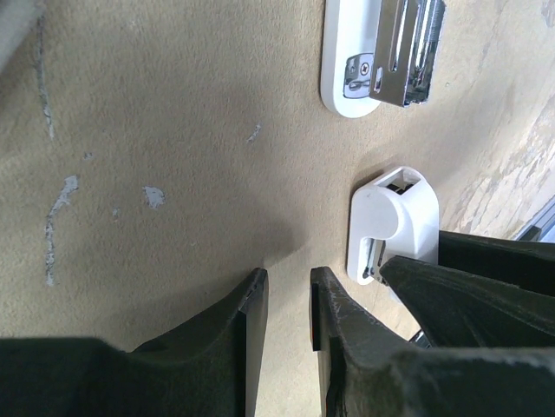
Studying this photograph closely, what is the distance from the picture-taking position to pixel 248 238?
0.458ft

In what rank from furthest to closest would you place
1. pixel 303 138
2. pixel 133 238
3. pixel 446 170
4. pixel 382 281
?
1. pixel 446 170
2. pixel 382 281
3. pixel 303 138
4. pixel 133 238

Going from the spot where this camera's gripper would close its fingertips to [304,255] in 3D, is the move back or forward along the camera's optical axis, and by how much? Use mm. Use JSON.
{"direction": "forward", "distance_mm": 18}

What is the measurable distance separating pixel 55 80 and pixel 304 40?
71mm

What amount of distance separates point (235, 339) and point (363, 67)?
9.5 centimetres

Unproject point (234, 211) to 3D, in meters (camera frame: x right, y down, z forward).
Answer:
(-0.014, 0.001, 0.130)

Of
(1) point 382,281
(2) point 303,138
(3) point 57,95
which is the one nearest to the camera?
(3) point 57,95

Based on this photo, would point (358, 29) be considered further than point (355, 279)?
No

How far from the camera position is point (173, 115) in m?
0.103

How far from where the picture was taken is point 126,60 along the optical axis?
90mm

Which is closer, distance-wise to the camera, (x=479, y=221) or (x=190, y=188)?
(x=190, y=188)

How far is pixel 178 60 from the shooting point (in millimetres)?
98

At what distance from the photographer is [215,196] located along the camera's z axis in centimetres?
12.2

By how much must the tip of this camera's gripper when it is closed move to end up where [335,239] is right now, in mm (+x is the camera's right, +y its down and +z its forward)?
(21, -12, 28)

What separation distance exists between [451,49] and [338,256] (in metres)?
0.114

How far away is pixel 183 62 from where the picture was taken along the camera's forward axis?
0.099m

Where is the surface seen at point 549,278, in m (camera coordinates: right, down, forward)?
(0.107, 0.028, 0.136)

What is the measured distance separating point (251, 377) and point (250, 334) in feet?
0.048

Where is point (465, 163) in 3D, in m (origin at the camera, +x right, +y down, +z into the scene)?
(0.124, -0.030, 0.236)

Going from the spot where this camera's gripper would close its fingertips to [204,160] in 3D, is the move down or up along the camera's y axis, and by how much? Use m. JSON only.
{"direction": "up", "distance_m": 0.041}

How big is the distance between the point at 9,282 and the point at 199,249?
51mm

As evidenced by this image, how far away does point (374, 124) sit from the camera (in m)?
0.158

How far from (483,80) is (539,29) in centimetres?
6.7

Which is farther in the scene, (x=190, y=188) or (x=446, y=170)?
(x=446, y=170)

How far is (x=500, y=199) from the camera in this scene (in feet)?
1.040

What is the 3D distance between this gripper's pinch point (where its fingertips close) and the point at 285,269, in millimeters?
14

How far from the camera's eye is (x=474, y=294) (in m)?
0.129
